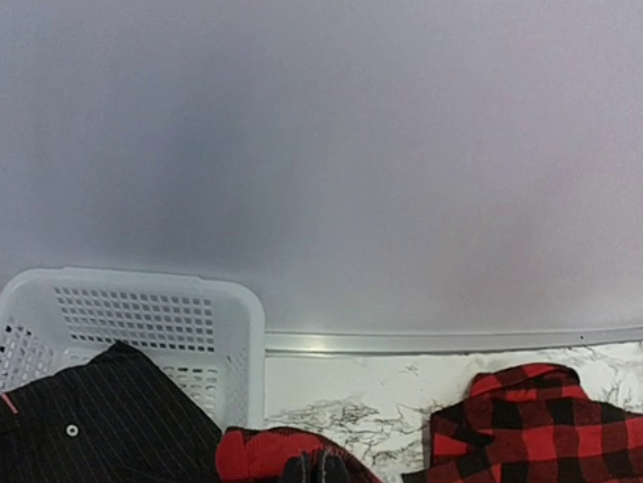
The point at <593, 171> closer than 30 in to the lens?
Yep
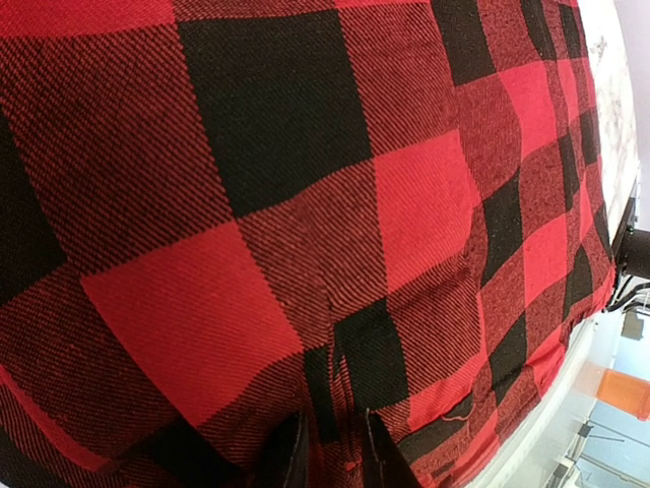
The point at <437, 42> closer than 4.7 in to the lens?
Yep
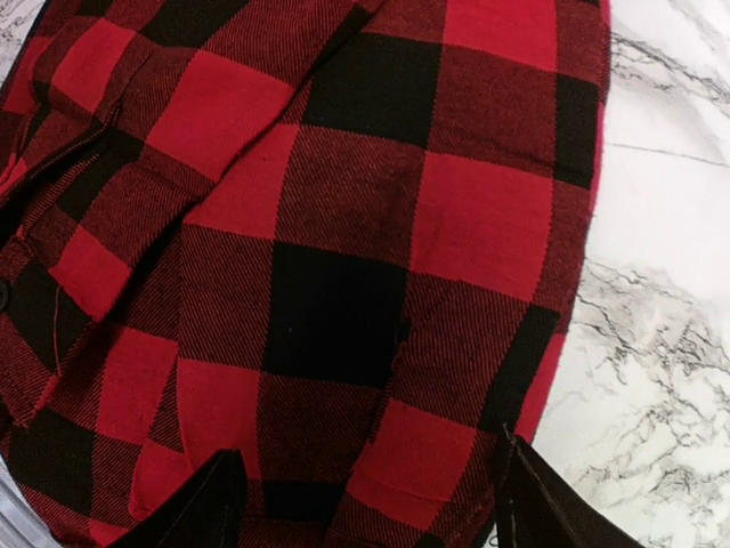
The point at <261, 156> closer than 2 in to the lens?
Nope
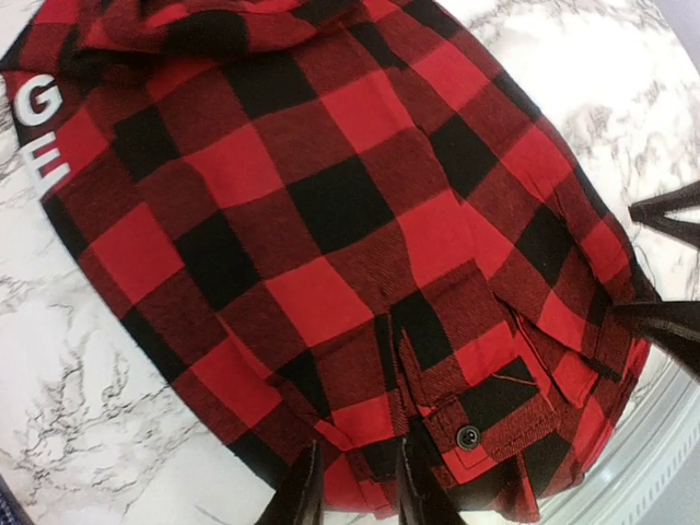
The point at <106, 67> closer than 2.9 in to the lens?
Nope
